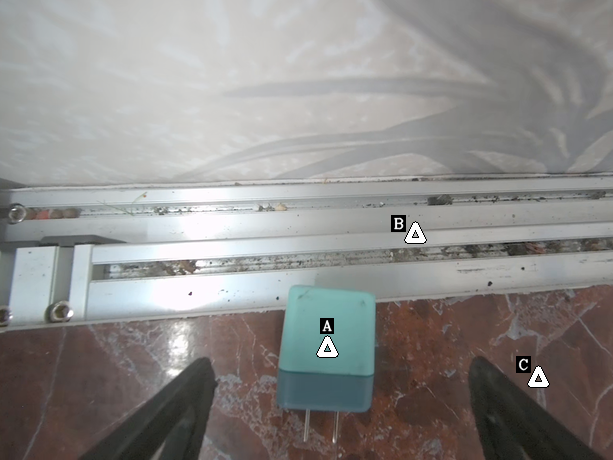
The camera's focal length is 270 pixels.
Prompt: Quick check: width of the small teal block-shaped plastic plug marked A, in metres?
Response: About 0.041 m

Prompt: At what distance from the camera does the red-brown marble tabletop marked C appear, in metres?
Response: About 0.146 m

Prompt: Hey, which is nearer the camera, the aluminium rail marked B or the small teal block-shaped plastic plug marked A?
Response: The small teal block-shaped plastic plug

